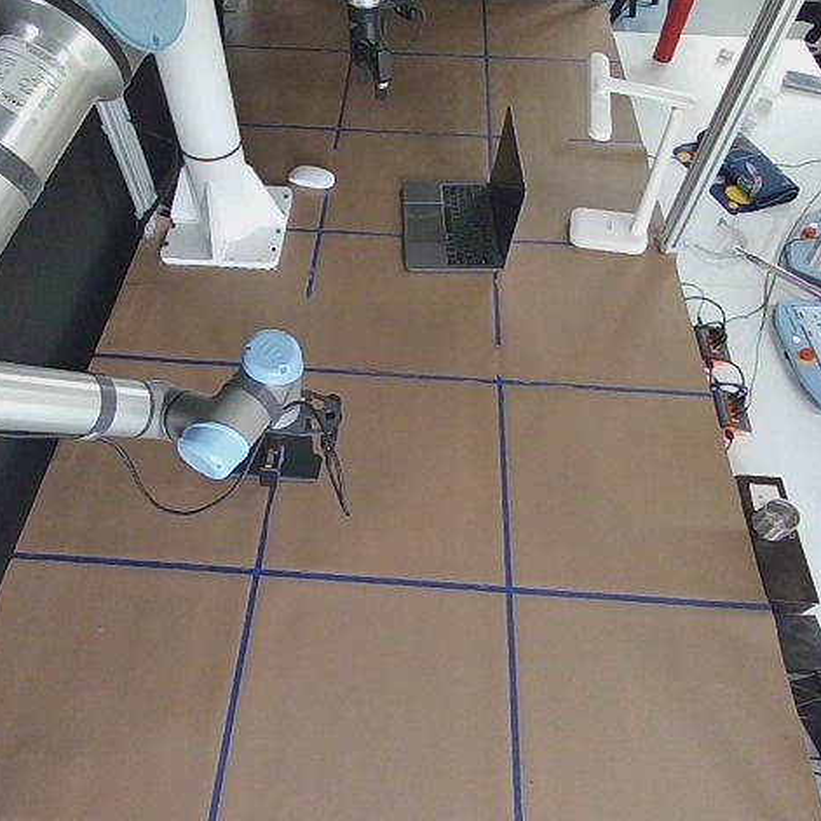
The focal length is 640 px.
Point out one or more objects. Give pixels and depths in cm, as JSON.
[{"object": "grey open laptop", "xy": [459, 227], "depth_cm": 147.4}, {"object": "black mouse pad", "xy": [281, 457], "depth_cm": 99.3}, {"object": "red bottle", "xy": [678, 9], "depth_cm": 200.4}, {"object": "metal rod tool", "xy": [769, 265], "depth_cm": 155.5}, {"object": "space pattern pencil case", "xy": [746, 176], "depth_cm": 172.7}, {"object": "white computer mouse", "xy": [312, 176], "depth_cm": 156.1}]
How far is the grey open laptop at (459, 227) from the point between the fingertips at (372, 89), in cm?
34.8
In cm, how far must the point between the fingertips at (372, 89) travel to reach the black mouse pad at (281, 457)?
84.7
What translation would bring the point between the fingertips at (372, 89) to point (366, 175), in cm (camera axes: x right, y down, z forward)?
-1.6, 10.4, 23.0
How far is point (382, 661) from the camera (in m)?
0.95
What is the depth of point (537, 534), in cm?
105.9
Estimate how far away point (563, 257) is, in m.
1.44
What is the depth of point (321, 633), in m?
0.97
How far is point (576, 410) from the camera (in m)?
1.20
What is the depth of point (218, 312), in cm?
134.0
